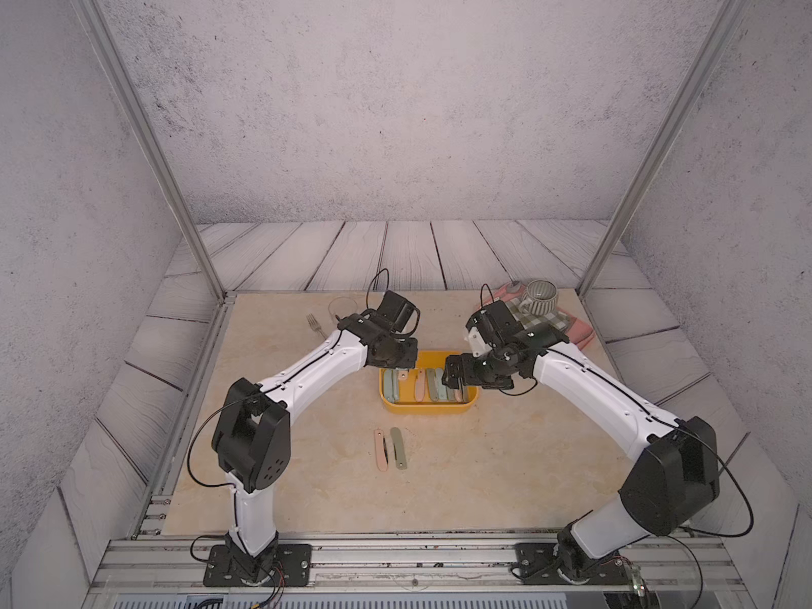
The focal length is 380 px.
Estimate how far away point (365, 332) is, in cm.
62.8
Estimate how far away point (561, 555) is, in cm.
67.2
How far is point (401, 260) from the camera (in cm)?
118.5
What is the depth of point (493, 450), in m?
0.902
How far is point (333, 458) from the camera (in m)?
0.891
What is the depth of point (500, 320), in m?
0.663
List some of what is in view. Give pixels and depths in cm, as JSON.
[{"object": "olive green folding knife", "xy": [396, 439], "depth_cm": 91.9}, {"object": "aluminium front rail", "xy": [339, 564], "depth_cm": 75.9}]
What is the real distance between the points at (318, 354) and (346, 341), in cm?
5.7
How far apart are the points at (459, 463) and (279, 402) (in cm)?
54.7
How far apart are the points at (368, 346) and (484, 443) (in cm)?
47.4
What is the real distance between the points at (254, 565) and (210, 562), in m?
0.186
